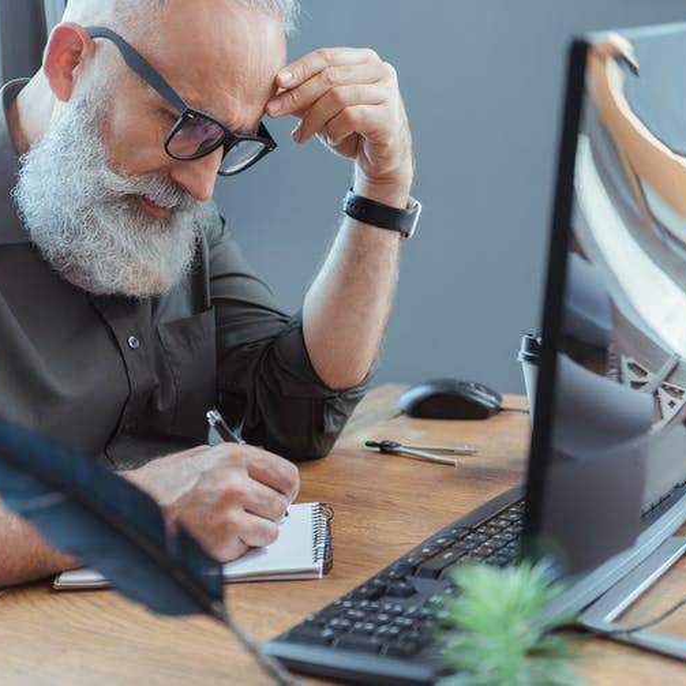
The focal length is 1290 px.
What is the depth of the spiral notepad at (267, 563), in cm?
122.0
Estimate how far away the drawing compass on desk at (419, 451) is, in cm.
166.8
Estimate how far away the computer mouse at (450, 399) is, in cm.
183.6
